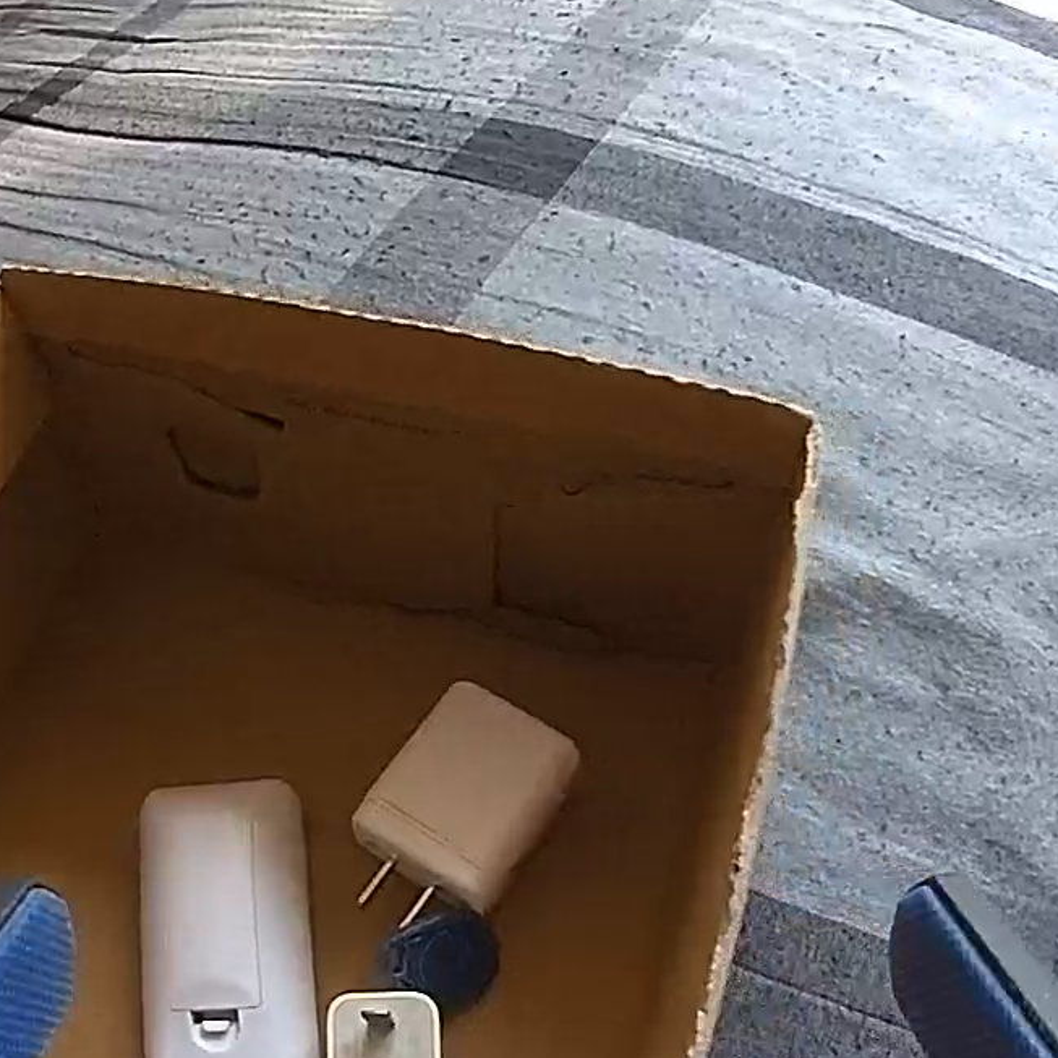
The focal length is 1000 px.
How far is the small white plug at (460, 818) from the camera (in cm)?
25.6
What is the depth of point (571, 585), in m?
0.277
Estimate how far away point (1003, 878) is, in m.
0.254
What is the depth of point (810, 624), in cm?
30.1
